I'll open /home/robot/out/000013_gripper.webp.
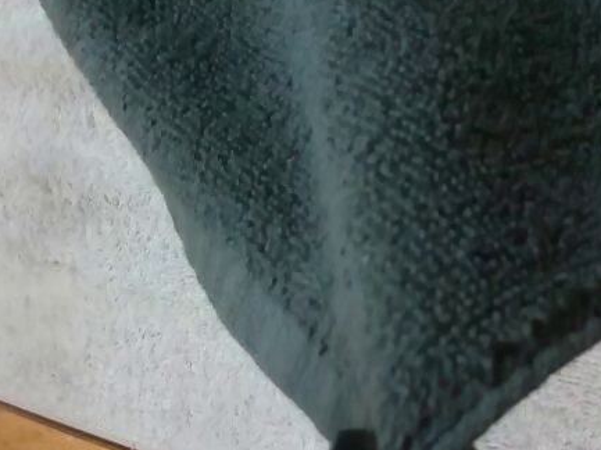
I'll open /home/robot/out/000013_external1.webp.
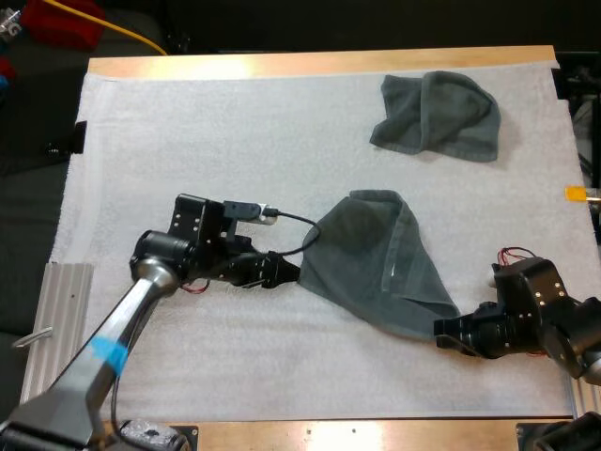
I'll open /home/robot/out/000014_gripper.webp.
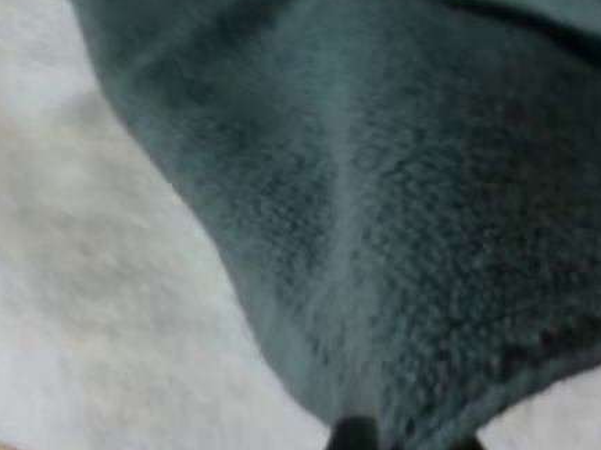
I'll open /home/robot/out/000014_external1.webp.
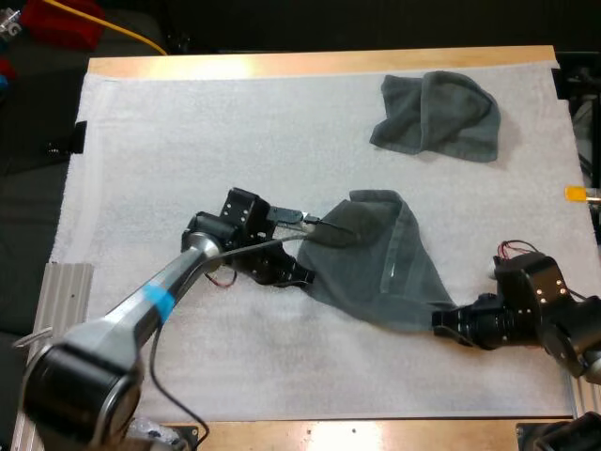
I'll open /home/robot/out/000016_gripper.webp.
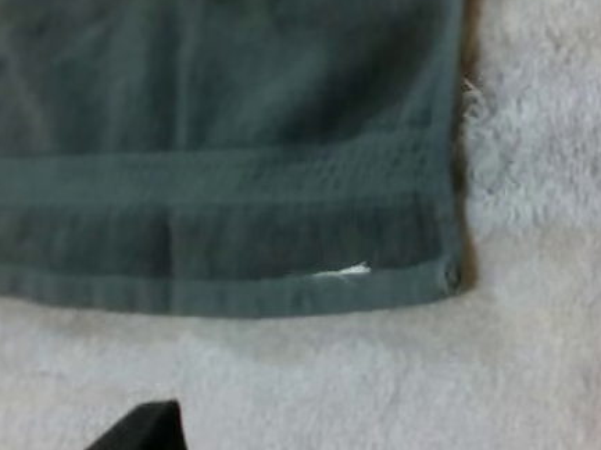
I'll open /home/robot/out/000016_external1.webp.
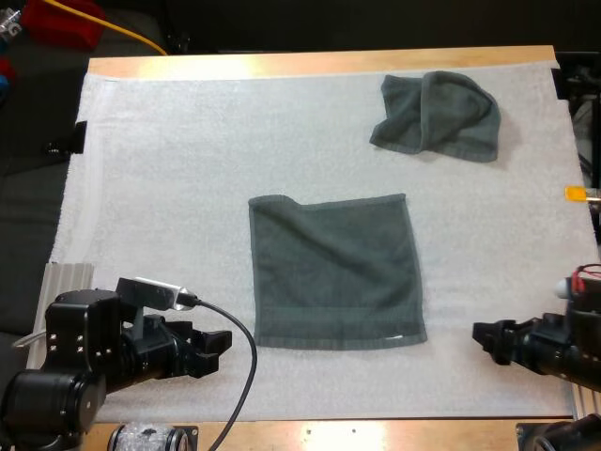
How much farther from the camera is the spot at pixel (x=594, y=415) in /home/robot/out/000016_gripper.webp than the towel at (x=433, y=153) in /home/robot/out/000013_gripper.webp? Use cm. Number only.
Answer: 13
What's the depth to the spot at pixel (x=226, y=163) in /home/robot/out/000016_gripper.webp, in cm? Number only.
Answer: 37
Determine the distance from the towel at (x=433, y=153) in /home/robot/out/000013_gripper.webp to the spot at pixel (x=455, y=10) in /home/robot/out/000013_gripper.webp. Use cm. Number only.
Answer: 4
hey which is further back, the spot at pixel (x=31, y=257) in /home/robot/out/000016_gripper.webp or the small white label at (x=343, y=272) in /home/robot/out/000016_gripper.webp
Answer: spot at pixel (x=31, y=257) in /home/robot/out/000016_gripper.webp
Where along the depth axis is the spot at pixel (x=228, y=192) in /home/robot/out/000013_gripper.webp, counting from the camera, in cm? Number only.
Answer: 20
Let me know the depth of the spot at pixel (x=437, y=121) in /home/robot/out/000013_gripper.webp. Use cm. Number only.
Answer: 16
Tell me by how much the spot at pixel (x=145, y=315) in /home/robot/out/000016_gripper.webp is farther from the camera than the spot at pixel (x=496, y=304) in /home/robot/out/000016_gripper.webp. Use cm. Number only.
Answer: 9
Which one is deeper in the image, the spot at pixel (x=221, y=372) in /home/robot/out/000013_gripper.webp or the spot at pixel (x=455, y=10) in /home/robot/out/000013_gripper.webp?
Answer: spot at pixel (x=221, y=372) in /home/robot/out/000013_gripper.webp
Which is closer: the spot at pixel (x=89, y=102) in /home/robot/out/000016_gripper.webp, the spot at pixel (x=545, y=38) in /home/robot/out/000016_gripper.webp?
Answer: spot at pixel (x=545, y=38) in /home/robot/out/000016_gripper.webp
